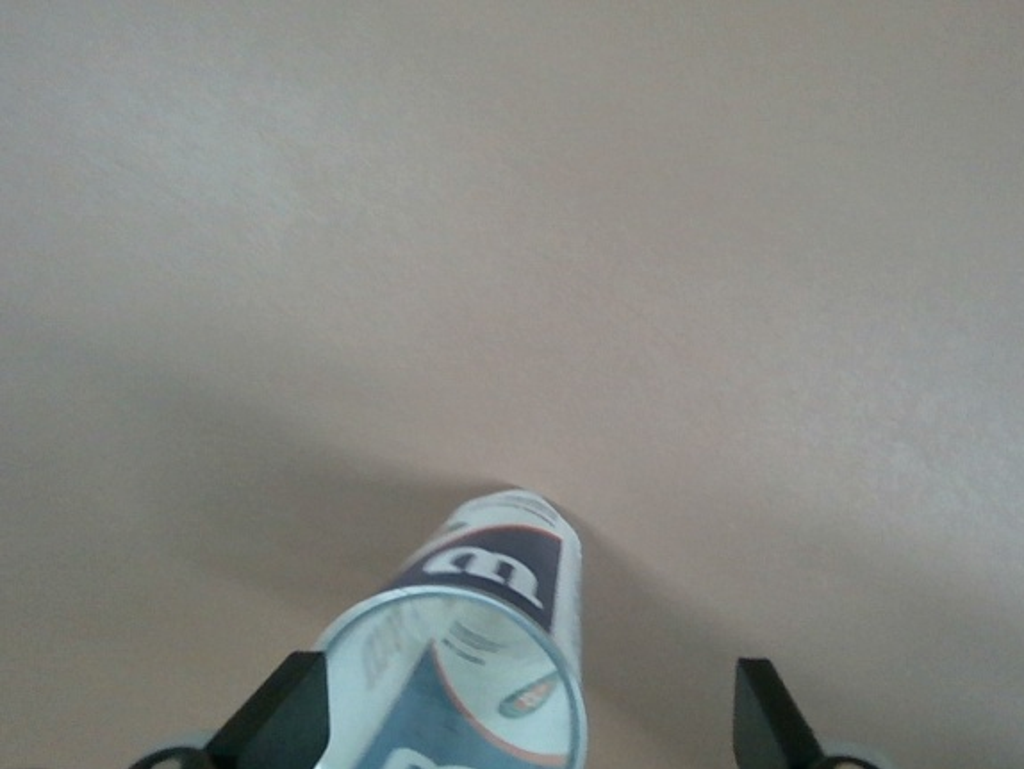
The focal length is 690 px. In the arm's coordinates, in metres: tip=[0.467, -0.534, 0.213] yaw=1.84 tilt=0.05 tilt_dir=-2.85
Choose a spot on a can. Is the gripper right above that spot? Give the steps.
Can: pixel (503, 577)
Where the gripper would land: (539, 657)
Gap right in the picture: about -0.013 m
Gap up in the picture: about 0.017 m
Picture right, in the arm's axes = (cos(yaw), sin(yaw)) = (cos(1.84), sin(1.84)) = (-0.266, 0.964)
Picture up, in the arm's axes = (-sin(yaw), cos(yaw)) = (-0.964, -0.266)
Move = gap right * picture right + gap up * picture up = -0.013 * (-0.266, 0.964) + 0.017 * (-0.964, -0.266) = (-0.013, -0.017) m
Goal = tip + move = (0.467, -0.534) + (-0.013, -0.017) = (0.454, -0.551) m
Length of the move = sqrt((-0.013)^2 + (-0.017)^2) = 0.021 m
Lined up (within 0.02 m)? 0.021 >= 0.02, so no
